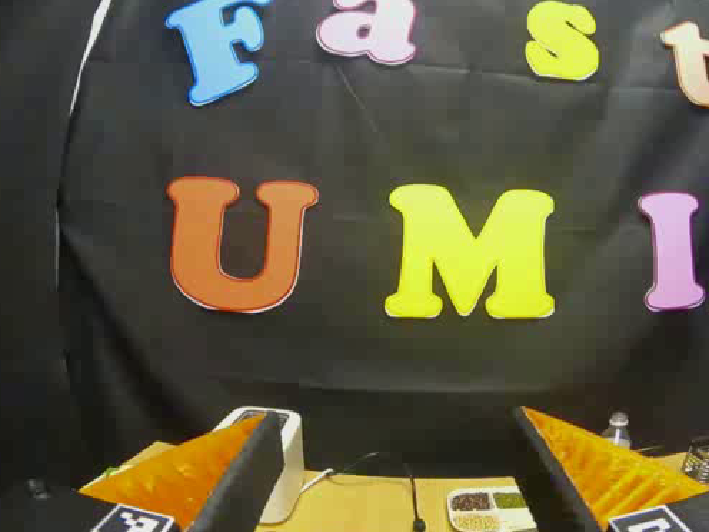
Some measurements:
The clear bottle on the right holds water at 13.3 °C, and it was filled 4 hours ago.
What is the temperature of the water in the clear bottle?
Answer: The water in the clear bottle is at 13.3 °C.
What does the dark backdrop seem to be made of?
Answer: It seems to be made of fabric, as it has creases and folds.
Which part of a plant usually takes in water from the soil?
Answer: The roots usually take in water from the soil.
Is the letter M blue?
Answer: No, the letter M is yellow.
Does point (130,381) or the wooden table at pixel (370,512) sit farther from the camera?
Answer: point (130,381)
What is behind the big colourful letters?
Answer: The letters are in front of a large black sheet or curtain.
